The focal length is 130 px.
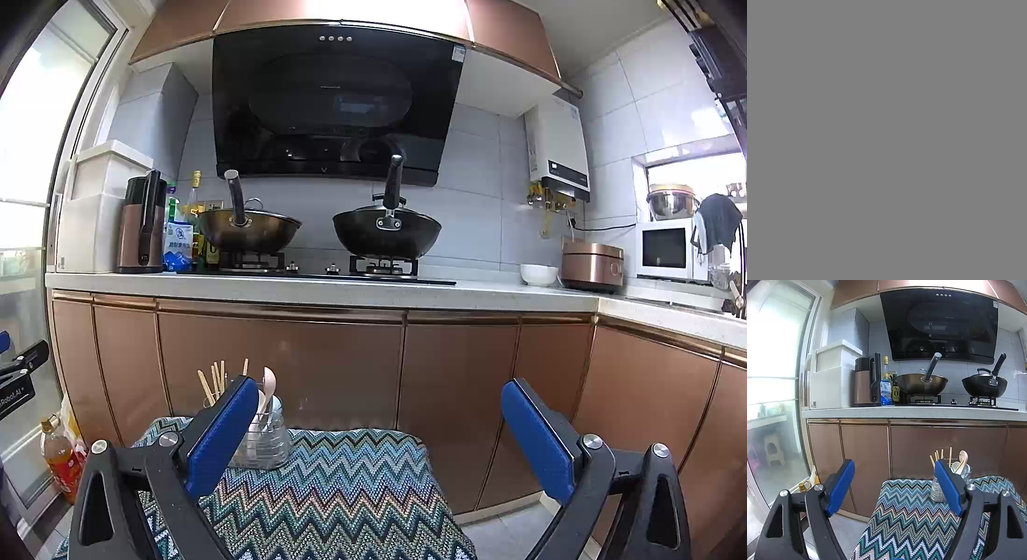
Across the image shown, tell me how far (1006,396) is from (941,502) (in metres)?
1.132

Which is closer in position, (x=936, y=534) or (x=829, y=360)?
(x=936, y=534)

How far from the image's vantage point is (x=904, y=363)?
41.60 inches

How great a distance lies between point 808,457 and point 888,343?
3.841 ft

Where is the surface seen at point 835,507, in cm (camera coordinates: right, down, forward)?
(-3.6, 5.8, 7.0)

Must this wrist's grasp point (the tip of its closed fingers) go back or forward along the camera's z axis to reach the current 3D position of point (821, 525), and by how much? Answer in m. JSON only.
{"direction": "back", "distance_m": 0.084}

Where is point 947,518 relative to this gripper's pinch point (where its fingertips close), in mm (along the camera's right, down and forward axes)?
(184, 278, 179)

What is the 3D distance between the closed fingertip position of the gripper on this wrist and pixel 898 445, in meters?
0.449

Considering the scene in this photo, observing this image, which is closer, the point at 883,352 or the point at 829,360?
the point at 829,360

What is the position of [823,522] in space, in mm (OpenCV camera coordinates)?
(-35, 52, 47)

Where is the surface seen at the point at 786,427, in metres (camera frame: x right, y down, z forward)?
(-0.744, 0.044, 0.762)

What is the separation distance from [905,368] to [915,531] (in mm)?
1098

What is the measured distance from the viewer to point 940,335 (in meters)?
0.681

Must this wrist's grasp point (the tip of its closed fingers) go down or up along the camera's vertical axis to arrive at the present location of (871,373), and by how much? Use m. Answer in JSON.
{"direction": "up", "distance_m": 0.258}

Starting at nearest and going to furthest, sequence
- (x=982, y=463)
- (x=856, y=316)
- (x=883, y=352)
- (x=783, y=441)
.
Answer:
(x=982, y=463)
(x=783, y=441)
(x=856, y=316)
(x=883, y=352)

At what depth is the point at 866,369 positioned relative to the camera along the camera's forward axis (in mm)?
611

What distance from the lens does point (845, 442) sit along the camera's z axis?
0.646 metres

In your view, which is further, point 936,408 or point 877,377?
point 877,377

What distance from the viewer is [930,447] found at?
533 mm

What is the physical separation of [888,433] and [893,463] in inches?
5.68

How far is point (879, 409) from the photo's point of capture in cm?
56.1

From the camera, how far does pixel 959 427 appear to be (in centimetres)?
48.5

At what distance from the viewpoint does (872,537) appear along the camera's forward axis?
266mm

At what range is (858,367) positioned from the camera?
62.3 centimetres

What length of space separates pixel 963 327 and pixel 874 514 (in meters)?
1.097

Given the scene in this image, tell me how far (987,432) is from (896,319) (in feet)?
2.996

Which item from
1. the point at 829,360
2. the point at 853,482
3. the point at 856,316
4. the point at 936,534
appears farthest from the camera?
the point at 856,316
